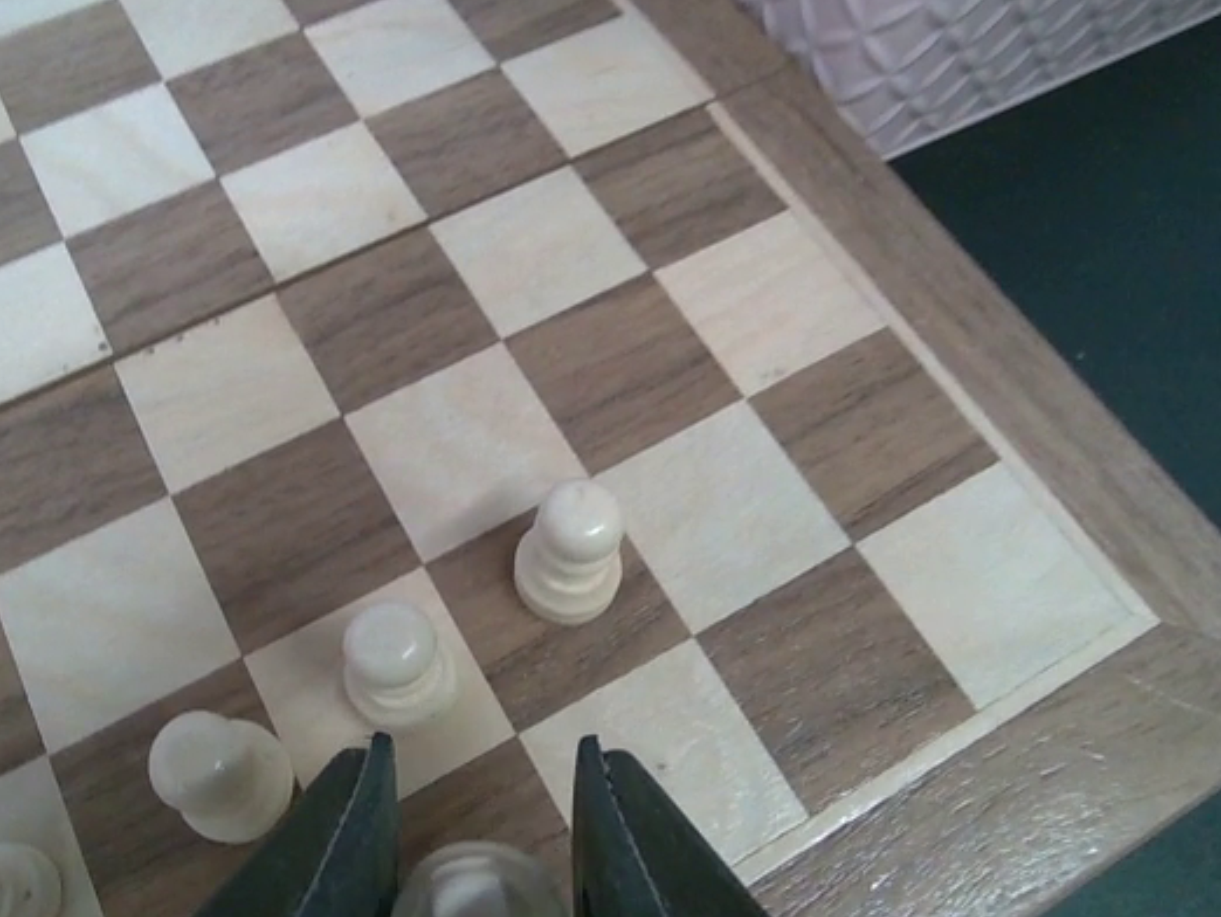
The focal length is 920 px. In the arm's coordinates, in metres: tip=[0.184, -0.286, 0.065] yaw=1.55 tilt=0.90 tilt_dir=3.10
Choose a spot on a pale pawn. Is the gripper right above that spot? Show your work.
Pale pawn: pixel (567, 560)
Going straight down, the gripper lands at: (483, 833)
Gap right in the picture ≈ 0.010 m
Gap up in the picture ≈ 0.032 m
Picture right, in the arm's axes = (cos(yaw), sin(yaw)) = (cos(1.55), sin(1.55)) = (0.021, 1.000)
Picture up, in the arm's axes = (-sin(yaw), cos(yaw)) = (-1.000, 0.021)
Move = gap right × picture right + gap up × picture up = 0.010 × (0.021, 1.000) + 0.032 × (-1.000, 0.021) = (-0.032, 0.011) m
Target = tip + move = (0.184, -0.286) + (-0.032, 0.011) = (0.152, -0.275) m
Distance to move = √((-0.032)² + 0.011²) = 0.034 m
Lined up (within 0.02 m)? 0.034 ≥ 0.02, so no
